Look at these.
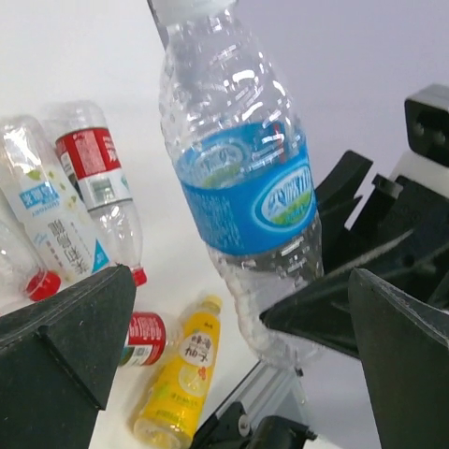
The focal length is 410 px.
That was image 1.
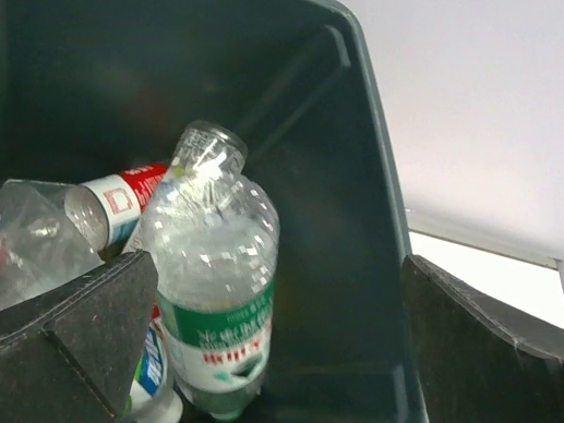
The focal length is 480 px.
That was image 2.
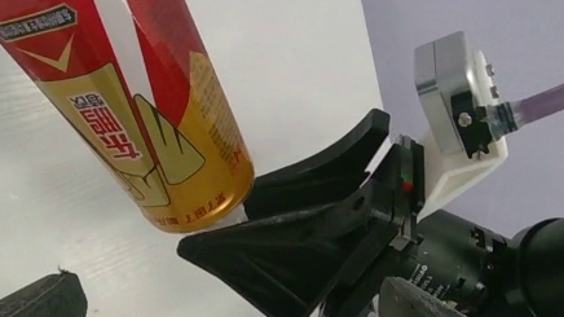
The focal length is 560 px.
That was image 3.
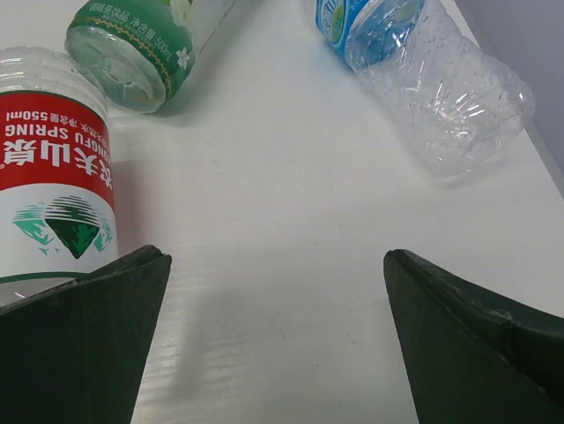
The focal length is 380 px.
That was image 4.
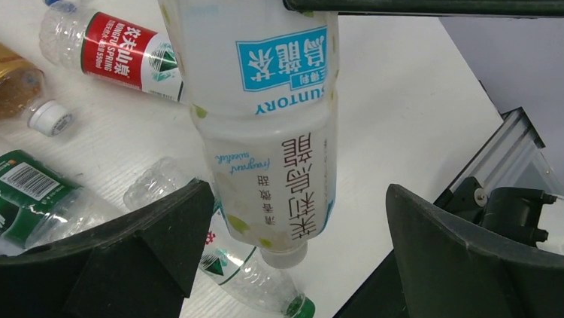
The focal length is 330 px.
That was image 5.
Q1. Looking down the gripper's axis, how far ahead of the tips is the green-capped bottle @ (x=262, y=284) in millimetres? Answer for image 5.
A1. Roughly 20 mm ahead of the tips.

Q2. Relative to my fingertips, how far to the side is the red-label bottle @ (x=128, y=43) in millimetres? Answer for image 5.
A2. Best guess: 166 mm left.

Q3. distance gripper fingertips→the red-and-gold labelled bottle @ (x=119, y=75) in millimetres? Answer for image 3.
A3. I estimate 106 mm.

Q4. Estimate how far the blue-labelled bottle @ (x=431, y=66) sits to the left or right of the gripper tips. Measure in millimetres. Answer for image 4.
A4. It's 94 mm right.

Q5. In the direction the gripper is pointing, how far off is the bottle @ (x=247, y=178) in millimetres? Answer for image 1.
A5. 51 mm.

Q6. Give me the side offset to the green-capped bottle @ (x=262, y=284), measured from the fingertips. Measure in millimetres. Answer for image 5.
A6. 41 mm left, roughly.

